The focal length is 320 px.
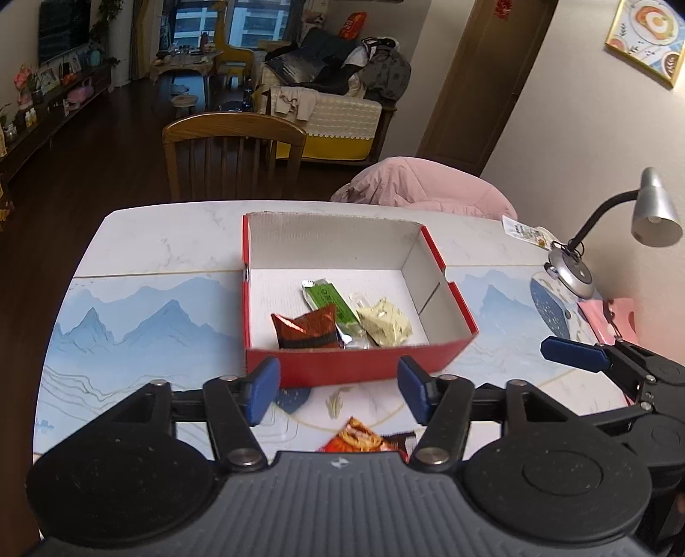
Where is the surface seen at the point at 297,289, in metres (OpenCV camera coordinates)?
(-0.063, 0.006, 0.491)

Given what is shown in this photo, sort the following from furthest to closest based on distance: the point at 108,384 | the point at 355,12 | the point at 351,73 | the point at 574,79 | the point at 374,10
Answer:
the point at 355,12, the point at 374,10, the point at 351,73, the point at 574,79, the point at 108,384

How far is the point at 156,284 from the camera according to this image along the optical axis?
433 millimetres

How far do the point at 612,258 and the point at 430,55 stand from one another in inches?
67.92

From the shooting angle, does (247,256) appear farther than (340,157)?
No

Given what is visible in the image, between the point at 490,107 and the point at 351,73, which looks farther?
the point at 490,107

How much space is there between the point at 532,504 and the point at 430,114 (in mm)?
2455

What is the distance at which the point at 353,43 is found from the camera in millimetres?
2174

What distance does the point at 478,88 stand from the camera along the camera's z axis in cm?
193.2

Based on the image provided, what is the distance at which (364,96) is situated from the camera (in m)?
1.837

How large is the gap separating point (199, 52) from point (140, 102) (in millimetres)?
878

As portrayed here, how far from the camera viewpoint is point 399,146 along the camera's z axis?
2198 mm

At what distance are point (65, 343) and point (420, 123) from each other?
238.3 centimetres

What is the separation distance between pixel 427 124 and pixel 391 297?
2.068m

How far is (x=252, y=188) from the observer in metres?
1.102

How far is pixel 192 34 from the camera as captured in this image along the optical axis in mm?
3082

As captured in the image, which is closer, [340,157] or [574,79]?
[574,79]

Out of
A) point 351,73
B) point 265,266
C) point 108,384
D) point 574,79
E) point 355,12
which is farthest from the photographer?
point 355,12

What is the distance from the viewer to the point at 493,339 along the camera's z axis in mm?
517

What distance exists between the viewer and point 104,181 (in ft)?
5.453

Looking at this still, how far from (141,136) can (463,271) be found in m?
2.750

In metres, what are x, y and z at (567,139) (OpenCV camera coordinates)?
(0.800, -0.511, 0.823)

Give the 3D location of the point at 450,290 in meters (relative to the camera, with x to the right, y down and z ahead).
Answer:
(0.154, 0.006, 0.427)
